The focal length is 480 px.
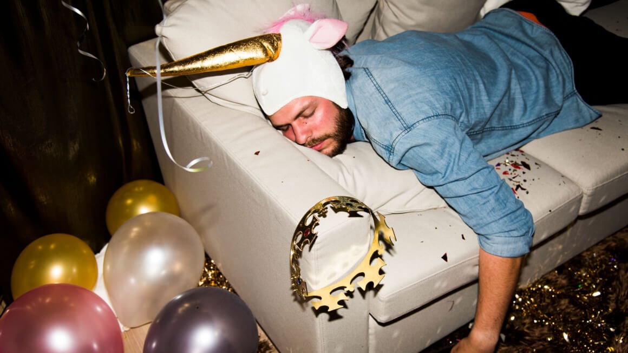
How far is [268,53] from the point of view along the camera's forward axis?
1.29 m

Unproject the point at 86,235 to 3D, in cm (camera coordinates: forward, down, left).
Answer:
(187, 23, 89)

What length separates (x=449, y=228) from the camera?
1383mm

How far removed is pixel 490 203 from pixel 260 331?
93 centimetres

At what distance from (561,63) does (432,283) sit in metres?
0.99

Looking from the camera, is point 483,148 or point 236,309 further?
point 483,148

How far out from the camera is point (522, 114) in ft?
5.25

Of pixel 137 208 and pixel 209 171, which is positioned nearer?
pixel 209 171

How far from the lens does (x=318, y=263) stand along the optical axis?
110cm

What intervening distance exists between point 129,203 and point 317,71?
0.87 meters

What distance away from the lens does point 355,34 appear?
1795mm

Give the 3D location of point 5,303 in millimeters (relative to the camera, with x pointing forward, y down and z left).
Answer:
(1741, 464, 1127)

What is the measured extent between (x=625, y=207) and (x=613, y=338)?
523mm

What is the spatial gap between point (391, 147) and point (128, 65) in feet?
3.20

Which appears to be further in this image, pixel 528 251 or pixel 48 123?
pixel 48 123

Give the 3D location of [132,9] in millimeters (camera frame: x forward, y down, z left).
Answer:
(1587, -556, 605)

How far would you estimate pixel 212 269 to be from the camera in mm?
1897

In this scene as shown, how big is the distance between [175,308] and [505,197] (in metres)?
0.94

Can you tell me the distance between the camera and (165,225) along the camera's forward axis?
4.96 feet

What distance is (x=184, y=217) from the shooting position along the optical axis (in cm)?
188

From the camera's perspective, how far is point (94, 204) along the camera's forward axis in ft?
6.02
